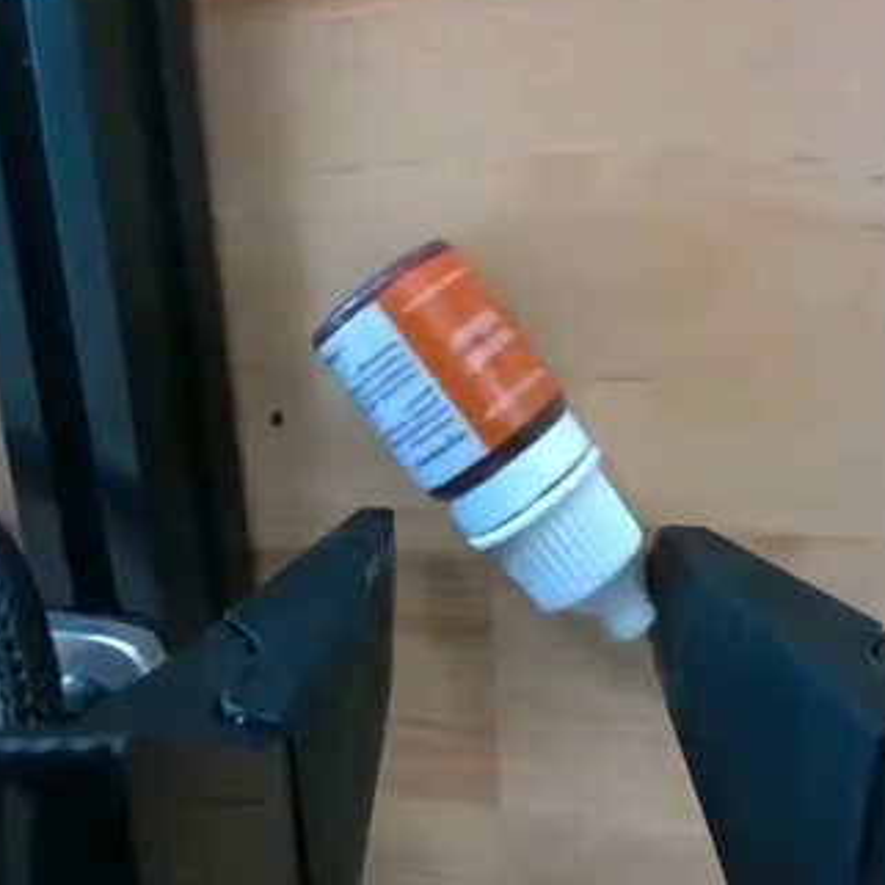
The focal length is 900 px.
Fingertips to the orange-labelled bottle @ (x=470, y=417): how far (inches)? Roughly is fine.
1
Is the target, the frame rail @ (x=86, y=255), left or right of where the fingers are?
left
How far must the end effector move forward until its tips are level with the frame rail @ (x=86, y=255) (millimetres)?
8
